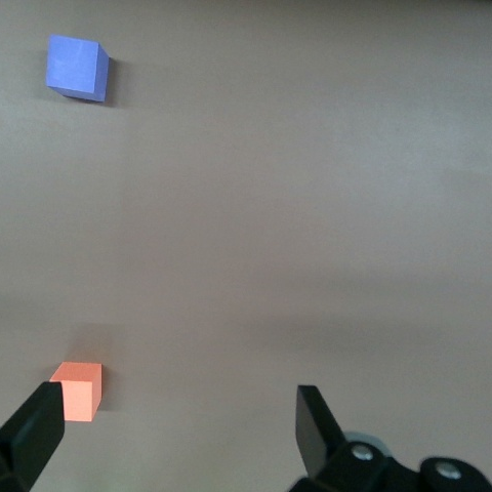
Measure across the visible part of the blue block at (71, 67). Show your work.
Actual size ≈ 7.4 cm
Opposite edges: (47, 64), (107, 72)
Size in pixels = sqrt((107 - 47)^2 + (72 - 64)^2) = 61 px
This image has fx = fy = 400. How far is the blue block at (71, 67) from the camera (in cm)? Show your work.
Distance = focal length * actual size / size in pixels = 400 * 7.4 / 61 = 48.5 cm
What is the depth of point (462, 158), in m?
0.590
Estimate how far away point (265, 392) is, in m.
0.645
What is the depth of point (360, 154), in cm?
58.2
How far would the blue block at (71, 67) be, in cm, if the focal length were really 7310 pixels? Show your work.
Distance = focal length * actual size / size in pixels = 7310 * 7.4 / 61 = 886.8 cm
